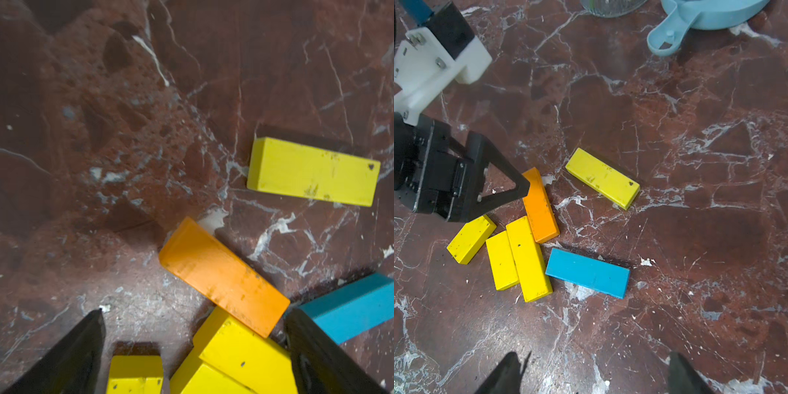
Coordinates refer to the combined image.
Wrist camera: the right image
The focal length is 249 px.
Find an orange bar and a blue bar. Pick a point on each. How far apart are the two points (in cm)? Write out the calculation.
Orange bar: at (540, 205), depth ~ 30.0 cm
Blue bar: at (587, 272), depth ~ 26.7 cm
Gap across the image ~ 8.9 cm
Depth gap = 30.0 - 26.7 = 3.3 cm
Straight-line distance = sqrt(gap across the image**2 + depth gap**2) = sqrt(8.9**2 + 3.3**2) = 9.5 cm
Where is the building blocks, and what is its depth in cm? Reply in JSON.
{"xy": [528, 259], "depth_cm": 28.7}
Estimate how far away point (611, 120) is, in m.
0.319
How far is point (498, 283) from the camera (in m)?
0.290
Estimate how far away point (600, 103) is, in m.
0.329
